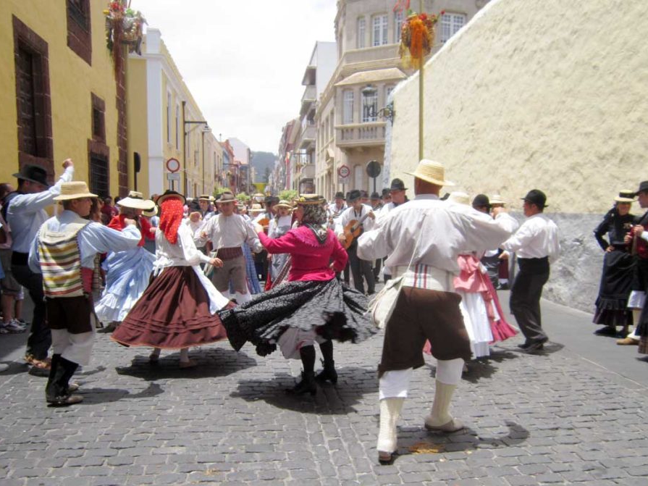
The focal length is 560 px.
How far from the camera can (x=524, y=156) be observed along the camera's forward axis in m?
10.0

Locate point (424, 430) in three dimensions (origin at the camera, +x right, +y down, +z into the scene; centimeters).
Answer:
(72, 135, 400)

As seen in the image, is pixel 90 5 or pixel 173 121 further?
pixel 173 121

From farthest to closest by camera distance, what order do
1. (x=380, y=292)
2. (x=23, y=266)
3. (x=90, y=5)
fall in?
1. (x=90, y=5)
2. (x=23, y=266)
3. (x=380, y=292)

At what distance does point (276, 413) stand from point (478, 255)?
8.30 feet

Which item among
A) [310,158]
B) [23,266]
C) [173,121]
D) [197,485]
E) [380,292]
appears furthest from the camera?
[310,158]

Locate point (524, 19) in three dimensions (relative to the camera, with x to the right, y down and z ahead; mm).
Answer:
(3593, -4007, 9957)

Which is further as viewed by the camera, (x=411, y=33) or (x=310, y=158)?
(x=310, y=158)

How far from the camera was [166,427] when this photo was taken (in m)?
4.03

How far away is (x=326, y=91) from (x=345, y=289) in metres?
31.5

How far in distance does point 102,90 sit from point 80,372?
9.65m

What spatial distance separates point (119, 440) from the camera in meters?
3.82

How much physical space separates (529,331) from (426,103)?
34.1 ft

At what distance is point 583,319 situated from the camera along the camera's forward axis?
7.87 m

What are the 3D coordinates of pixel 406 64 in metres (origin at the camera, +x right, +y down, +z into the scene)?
(2.21, -4.75, 14.87)

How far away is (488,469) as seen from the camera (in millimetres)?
3397

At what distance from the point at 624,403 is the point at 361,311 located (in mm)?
2255

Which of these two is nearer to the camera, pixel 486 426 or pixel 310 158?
pixel 486 426

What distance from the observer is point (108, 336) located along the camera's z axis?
23.0ft

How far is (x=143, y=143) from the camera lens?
2475 centimetres

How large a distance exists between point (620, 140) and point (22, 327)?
26.9ft

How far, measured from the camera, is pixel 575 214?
28.1ft

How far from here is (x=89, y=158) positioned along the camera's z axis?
1240 centimetres
